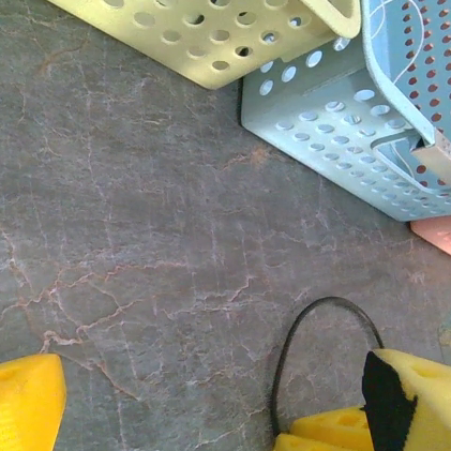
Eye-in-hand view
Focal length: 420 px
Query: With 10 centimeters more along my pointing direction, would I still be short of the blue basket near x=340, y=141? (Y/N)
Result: Y
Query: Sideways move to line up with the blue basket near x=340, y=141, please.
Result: I'd say 0.071 meters to the right.
